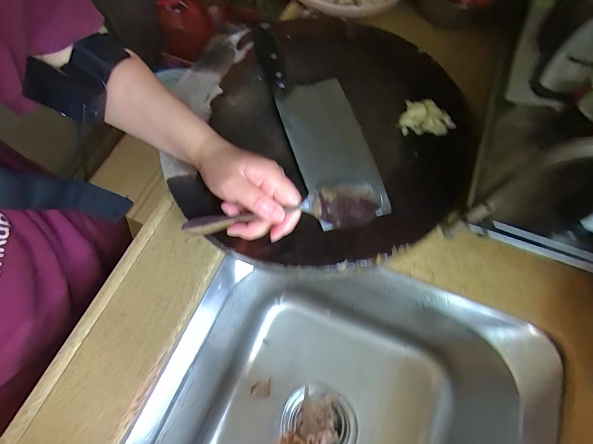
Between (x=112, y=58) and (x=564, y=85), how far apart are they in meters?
0.488

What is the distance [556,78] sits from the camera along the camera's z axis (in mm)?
367

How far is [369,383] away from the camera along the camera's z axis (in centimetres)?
46.6

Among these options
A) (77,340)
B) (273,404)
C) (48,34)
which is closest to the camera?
(48,34)

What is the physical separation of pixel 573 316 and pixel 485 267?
0.087 meters

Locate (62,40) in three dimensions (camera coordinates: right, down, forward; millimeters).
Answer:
(-212, -165, 289)

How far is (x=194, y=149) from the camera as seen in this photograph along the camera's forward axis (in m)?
0.299

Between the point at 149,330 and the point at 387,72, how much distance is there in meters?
0.418

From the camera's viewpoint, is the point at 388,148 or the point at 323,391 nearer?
the point at 388,148

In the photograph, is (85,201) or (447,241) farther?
(447,241)

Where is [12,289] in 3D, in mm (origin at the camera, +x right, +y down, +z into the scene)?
(-258, 61, 289)

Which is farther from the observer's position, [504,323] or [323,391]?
[323,391]

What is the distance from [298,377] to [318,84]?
1.384 ft

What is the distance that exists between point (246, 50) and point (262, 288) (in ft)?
1.060

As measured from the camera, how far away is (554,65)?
0.356 metres

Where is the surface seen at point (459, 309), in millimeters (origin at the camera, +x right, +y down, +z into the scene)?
(176, 95, 344)

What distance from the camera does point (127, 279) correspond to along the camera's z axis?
0.346m

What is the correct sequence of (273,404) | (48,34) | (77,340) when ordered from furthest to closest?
1. (273,404)
2. (77,340)
3. (48,34)

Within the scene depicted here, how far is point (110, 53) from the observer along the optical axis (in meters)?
0.298

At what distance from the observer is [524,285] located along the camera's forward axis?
1.087ft

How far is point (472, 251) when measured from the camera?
1.150 ft

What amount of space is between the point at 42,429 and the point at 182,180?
268 millimetres

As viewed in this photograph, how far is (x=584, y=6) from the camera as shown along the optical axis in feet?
1.203
